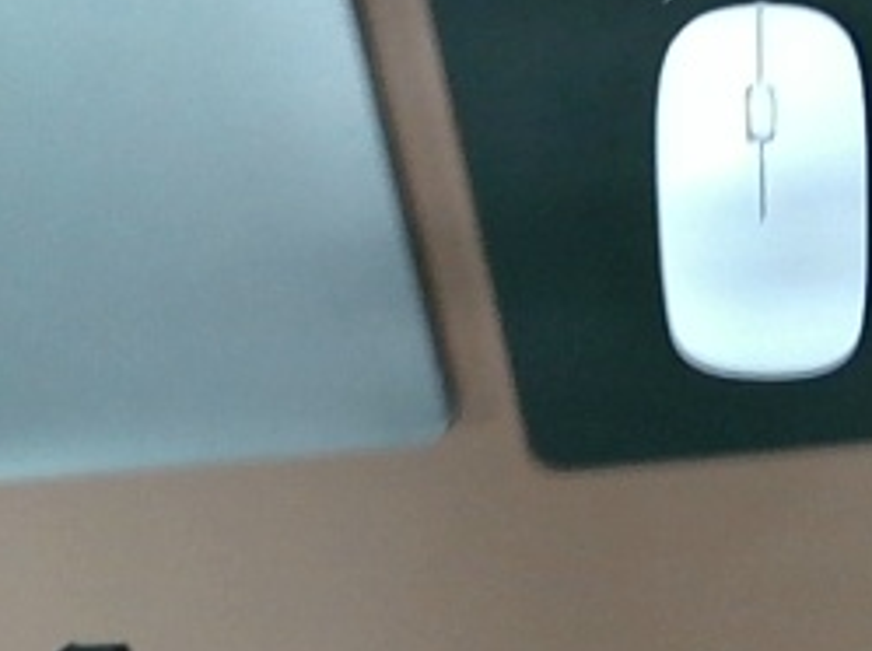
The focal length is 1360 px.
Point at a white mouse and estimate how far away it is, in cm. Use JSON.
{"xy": [765, 127], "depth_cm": 37.2}
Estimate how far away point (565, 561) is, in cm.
45.4
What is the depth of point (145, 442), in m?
0.444
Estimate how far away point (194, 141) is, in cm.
40.1
